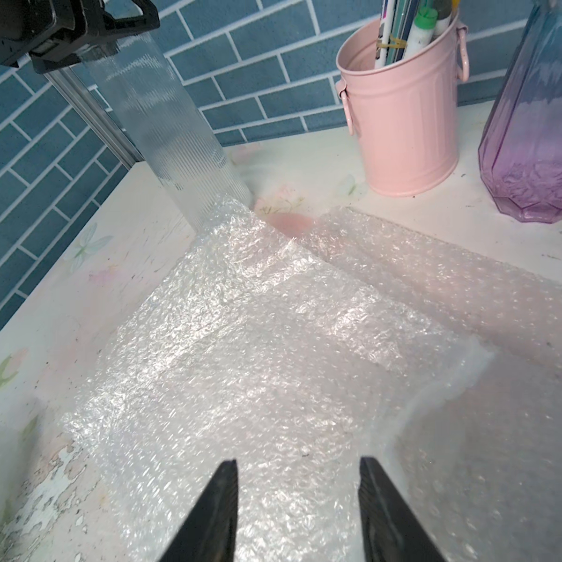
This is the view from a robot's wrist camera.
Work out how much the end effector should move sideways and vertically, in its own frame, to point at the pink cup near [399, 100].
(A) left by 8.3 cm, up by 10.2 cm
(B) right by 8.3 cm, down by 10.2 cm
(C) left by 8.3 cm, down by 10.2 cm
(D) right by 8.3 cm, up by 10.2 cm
D
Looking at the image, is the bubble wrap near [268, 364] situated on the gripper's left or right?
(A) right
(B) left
B
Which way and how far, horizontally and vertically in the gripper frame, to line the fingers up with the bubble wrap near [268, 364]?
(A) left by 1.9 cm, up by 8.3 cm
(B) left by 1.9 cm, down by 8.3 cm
B
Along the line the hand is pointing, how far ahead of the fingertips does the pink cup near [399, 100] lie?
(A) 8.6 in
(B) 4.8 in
A
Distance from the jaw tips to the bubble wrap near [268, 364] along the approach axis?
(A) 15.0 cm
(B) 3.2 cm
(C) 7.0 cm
A
